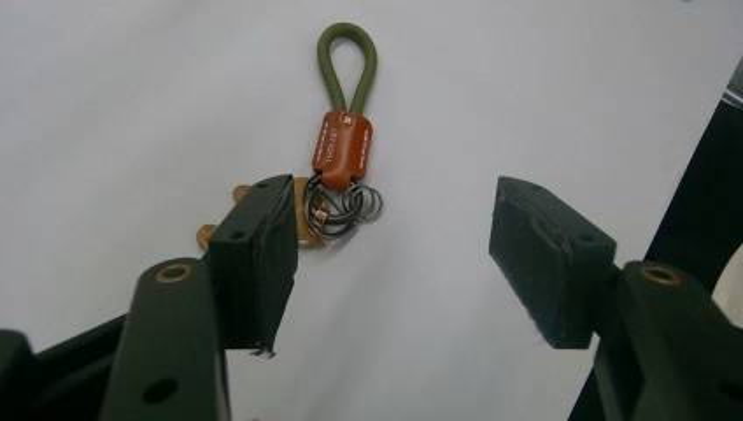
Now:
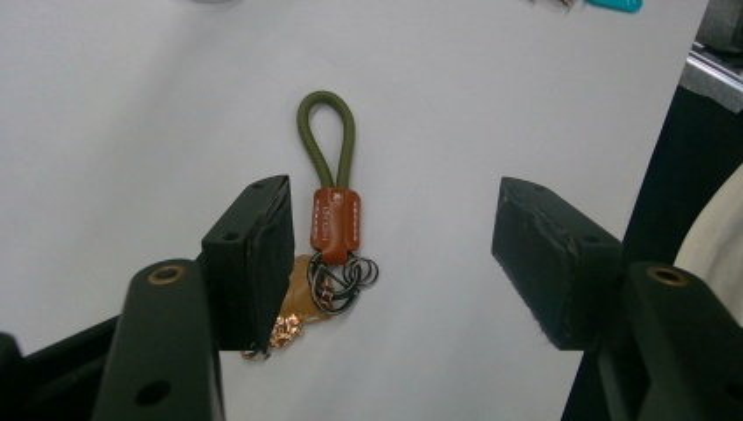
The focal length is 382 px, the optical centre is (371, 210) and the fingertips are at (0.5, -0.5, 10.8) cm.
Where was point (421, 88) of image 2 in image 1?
[451, 36]
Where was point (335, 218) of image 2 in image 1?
[343, 142]
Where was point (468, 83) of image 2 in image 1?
[502, 39]
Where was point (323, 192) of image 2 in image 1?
[334, 114]
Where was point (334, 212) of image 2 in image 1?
[343, 136]
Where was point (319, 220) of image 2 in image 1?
[325, 142]
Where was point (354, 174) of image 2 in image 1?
[370, 103]
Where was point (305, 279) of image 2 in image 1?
[301, 201]
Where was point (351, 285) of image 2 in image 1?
[350, 212]
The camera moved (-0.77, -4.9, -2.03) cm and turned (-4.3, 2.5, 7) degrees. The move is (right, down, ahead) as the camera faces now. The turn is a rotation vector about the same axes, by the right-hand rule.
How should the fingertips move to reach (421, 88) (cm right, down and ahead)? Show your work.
In image 1: (451, 36)
Lens distortion: small
Corrected for the turn = (451, 36) rotated by (4.3, -2.5, -7) degrees = (412, -6)
Disparity in y = -6 - 88 = -94 px
Pixels from centre = -6 - 210 = -216 px
Depth = (focal length * move down - pixels from centre * move ahead) / disparity = (382 * (-4.9) - (-216) * (-2.03)) / (-94) = (-1871.8 - 438.48) / (-94) = -2310.28 / (-94) = 24.6 cm
Right of the camera = (x - centre x) * depth / focal length = (421 - 371) * 24.6 / 382 = 3.2 cm
Down from the camera = (y - centre y) * depth / focal length = (88 - 210) * 24.6 / 382 = -7.9 cm
Offset = (right, down, depth) - fingertips = (3.2, -7.9, 24.6) - (0.5, -0.5, 10.8) = (2.7, -7.4, 13.8) cm
Between the fingers? no
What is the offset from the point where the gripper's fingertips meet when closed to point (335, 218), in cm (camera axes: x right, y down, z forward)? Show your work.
In image 1: (343, 142)
Lens distortion: small
Corrected for the turn = (343, 142) rotated by (4.3, -2.5, -7) degrees = (316, 117)
Disparity in y = 117 - 218 = -101 px
Pixels from centre = 117 - 210 = -93 px
Depth = (focal length * move down - pixels from centre * move ahead) / disparity = (382 * (-4.9) - (-93) * (-2.03)) / (-101) = (-1871.8 - 188.79) / (-101) = -2060.59 / (-101) = 20.4 cm
Right of the camera = (x - centre x) * depth / focal length = (335 - 371) * 20.4 / 382 = -1.9 cm
Down from the camera = (y - centre y) * depth / focal length = (218 - 210) * 20.4 / 382 = 0.4 cm
Offset = (right, down, depth) - fingertips = (-1.9, 0.4, 20.4) - (0.5, -0.5, 10.8) = (-2.4, 0.9, 9.6) cm
Between the fingers? no
